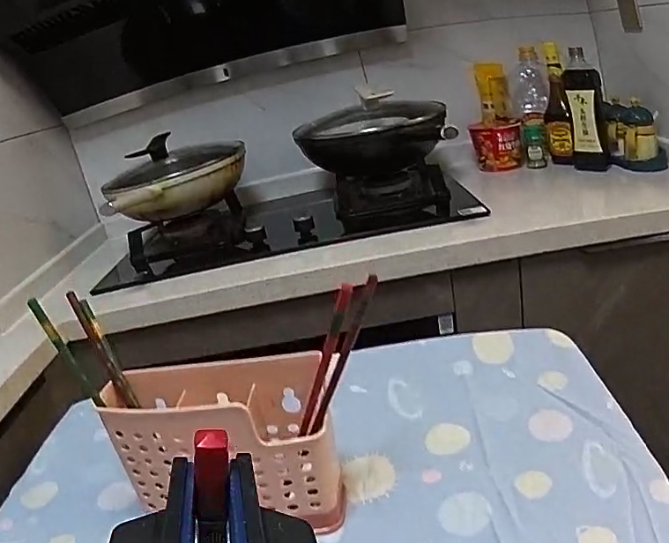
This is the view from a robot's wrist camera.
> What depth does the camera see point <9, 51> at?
Around 106 cm.
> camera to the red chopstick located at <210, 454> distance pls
Around 11 cm.
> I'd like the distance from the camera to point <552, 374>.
Around 58 cm.
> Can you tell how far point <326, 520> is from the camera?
Around 43 cm.
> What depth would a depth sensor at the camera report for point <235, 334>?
Around 90 cm.
